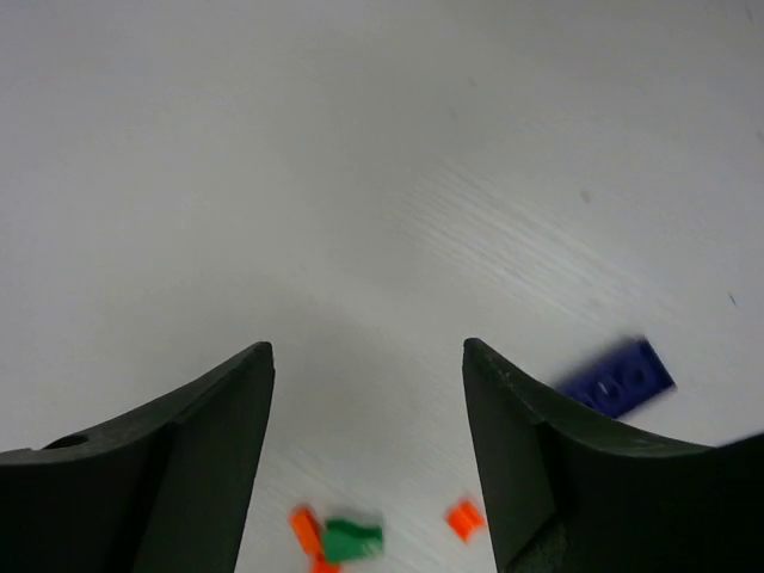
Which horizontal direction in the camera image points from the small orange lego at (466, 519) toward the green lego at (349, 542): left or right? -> left
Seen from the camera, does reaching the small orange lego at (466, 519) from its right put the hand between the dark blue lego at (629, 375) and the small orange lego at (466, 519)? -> yes
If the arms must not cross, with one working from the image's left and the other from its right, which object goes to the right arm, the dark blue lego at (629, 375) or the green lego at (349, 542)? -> the dark blue lego
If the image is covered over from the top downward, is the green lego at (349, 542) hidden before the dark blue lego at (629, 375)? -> no
